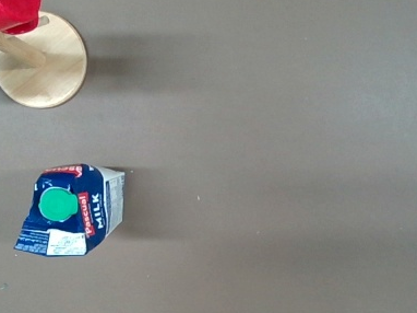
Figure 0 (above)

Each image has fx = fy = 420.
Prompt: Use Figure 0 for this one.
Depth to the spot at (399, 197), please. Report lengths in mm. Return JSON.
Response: {"value_mm": 609}

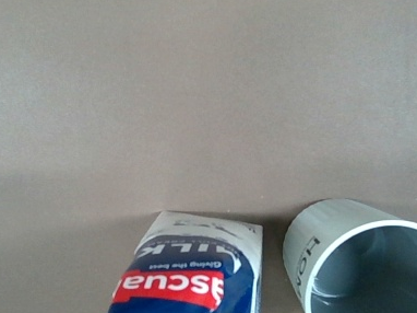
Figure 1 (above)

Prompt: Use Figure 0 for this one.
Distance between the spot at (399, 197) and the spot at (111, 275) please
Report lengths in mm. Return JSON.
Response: {"value_mm": 426}

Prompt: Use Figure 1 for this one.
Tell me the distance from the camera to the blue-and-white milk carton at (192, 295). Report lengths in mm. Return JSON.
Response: {"value_mm": 138}

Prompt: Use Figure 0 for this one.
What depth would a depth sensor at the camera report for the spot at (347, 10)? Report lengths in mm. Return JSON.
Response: {"value_mm": 595}

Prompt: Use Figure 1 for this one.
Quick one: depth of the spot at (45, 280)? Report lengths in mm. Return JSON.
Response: {"value_mm": 314}

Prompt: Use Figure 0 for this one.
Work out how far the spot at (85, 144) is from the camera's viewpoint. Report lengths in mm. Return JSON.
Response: {"value_mm": 585}

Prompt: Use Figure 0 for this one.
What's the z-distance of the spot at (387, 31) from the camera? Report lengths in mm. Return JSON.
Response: {"value_mm": 599}

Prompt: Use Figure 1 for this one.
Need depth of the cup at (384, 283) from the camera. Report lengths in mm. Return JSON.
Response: {"value_mm": 288}

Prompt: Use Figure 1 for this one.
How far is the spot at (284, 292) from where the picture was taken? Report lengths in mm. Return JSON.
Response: {"value_mm": 311}

